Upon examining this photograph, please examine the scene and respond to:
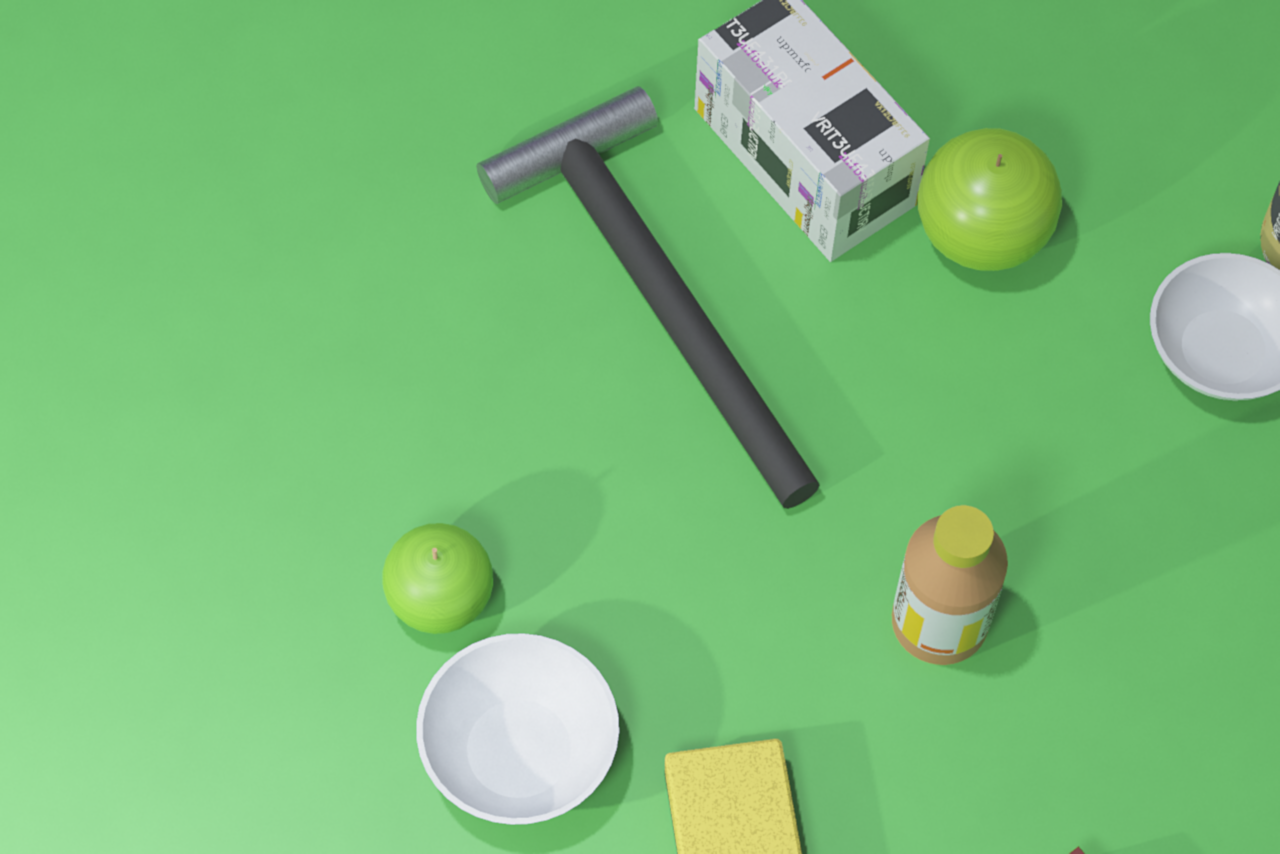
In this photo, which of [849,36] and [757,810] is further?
[849,36]

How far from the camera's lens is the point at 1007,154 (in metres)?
1.688

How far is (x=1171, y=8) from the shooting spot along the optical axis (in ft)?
5.992

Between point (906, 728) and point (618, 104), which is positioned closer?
point (906, 728)

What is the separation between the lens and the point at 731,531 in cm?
166.3

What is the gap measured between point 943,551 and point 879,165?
262mm

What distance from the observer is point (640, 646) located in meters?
1.631

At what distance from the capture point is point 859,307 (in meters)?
1.729

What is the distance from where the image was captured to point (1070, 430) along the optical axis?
1.695 metres

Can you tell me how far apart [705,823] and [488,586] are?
177 mm

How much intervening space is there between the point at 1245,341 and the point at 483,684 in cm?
49.2

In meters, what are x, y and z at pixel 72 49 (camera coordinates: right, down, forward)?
(-0.348, -0.231, 1.800)

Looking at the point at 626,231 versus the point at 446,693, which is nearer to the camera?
the point at 446,693

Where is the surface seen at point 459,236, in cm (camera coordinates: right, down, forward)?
(-10.7, -11.3, 174.6)

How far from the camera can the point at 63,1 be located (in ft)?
5.958

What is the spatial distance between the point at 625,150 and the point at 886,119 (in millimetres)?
170

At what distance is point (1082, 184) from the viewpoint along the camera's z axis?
5.802ft
